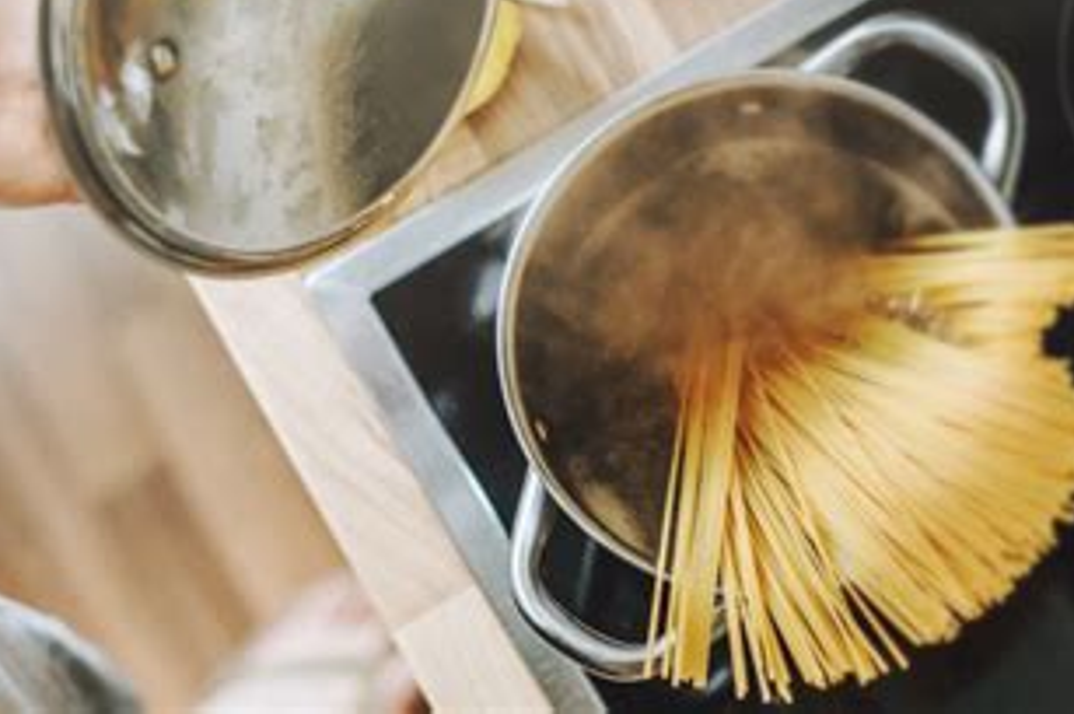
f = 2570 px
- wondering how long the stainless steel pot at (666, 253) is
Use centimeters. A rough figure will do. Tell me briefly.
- 30 cm end to end.
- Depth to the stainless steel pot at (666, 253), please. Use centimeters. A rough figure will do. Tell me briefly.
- Close to 113 cm.
